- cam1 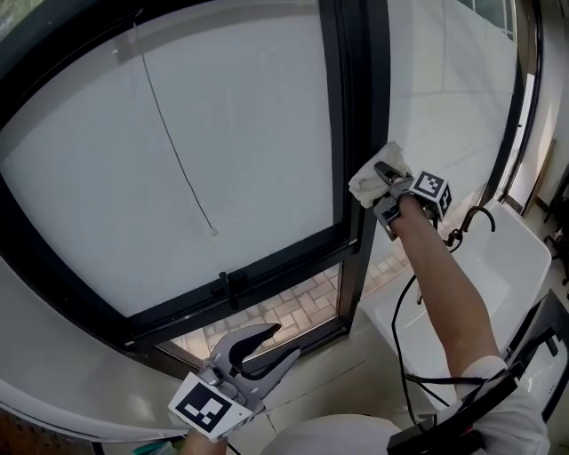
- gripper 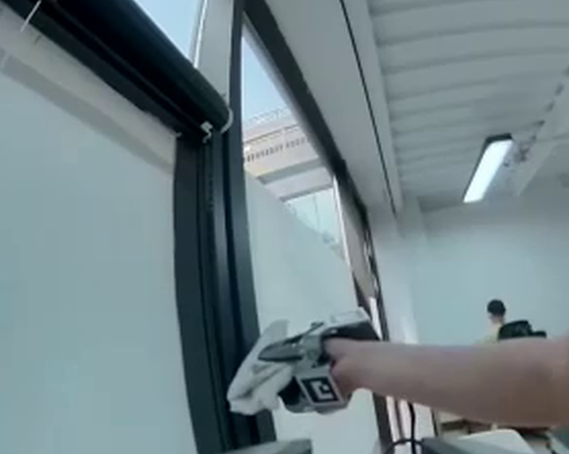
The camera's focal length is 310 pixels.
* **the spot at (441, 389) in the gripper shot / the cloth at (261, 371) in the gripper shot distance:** 233 millimeters
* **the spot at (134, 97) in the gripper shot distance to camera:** 434 millimeters
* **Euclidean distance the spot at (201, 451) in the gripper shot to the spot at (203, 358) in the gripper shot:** 126 millimeters
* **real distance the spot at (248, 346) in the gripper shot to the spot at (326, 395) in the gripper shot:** 133 millimeters
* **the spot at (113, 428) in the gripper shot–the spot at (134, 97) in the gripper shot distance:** 422 millimeters
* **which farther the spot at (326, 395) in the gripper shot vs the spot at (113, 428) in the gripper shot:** the spot at (326, 395) in the gripper shot
